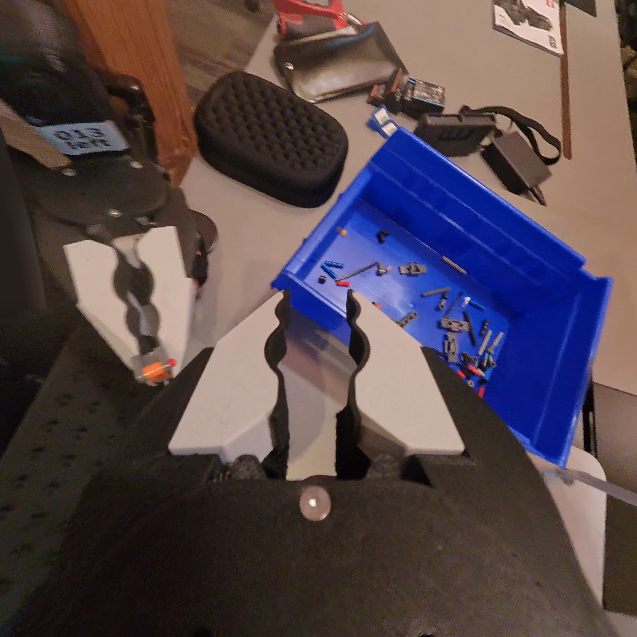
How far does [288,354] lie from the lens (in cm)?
30.2

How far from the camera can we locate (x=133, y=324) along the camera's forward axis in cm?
16.5

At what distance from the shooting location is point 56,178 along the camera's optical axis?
6.85 inches

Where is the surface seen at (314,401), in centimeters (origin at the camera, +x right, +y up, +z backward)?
(-0.4, -9.2, -29.4)

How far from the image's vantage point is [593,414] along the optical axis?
14.19 inches

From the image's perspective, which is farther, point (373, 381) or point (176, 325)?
point (176, 325)

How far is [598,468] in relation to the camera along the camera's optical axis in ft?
1.099

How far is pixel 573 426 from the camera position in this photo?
9.11 inches

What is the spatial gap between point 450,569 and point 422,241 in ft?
1.249

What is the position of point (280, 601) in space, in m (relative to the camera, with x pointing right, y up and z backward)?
(-0.005, -0.041, -0.039)

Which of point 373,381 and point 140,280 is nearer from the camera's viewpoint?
point 373,381

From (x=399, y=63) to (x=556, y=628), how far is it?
634 mm

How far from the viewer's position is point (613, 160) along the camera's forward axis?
21.03 inches

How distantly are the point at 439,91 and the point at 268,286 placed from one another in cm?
43.3

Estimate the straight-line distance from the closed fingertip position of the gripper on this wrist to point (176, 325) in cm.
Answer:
9.2

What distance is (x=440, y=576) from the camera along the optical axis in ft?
0.135

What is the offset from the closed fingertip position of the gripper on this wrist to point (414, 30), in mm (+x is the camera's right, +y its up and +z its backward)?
(187, 544, -367)

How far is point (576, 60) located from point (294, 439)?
3.272ft

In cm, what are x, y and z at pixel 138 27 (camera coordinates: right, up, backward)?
(-23.7, 38.4, -35.3)

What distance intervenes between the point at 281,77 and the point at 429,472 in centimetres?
54.8

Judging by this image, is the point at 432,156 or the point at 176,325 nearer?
the point at 176,325

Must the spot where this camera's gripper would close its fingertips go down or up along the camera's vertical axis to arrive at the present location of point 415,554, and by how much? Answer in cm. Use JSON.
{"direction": "down", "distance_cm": 5.3}

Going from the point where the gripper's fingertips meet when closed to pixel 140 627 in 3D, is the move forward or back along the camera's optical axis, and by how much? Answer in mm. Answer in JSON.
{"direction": "back", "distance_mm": 116}

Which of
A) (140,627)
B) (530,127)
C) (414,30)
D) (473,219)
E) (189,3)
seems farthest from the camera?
(189,3)

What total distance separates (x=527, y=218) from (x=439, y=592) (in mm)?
349

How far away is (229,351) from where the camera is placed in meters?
0.090

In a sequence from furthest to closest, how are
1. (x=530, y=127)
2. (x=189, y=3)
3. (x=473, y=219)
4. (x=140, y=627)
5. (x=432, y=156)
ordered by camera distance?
1. (x=189, y=3)
2. (x=530, y=127)
3. (x=473, y=219)
4. (x=432, y=156)
5. (x=140, y=627)
